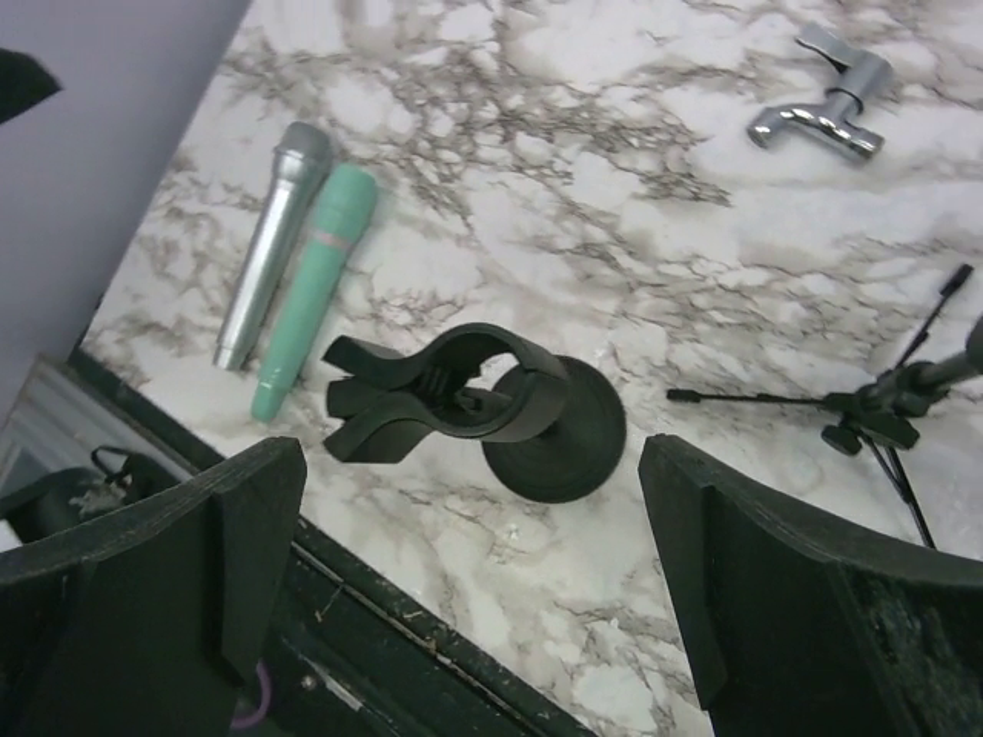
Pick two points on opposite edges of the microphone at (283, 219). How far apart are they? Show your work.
Real size ≈ 22.9 cm
Endpoints: (238, 368), (312, 126)
Size in the image = √((312 - 238)² + (368 - 126)²) = 253 px
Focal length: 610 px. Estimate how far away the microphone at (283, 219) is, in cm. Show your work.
Distance from the camera = focal length · real size / size in the image = 610 · 22.9 / 253 = 55.2 cm
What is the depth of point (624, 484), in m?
0.432
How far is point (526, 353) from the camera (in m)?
0.221
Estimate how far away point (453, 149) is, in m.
0.523
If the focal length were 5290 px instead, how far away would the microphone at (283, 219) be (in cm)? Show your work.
Distance from the camera = focal length · real size / size in the image = 5290 · 22.9 / 253 = 478.8 cm
